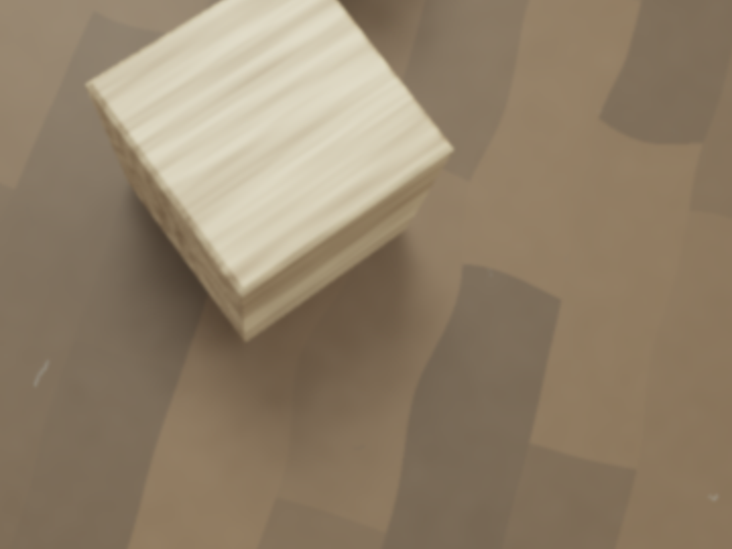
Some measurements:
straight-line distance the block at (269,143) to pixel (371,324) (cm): 6.7
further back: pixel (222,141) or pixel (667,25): pixel (667,25)
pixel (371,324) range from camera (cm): 20.6
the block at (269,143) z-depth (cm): 15.7
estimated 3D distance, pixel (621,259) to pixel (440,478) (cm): 8.2
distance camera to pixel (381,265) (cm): 21.1
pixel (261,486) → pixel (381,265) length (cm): 6.8
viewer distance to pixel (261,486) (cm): 19.1
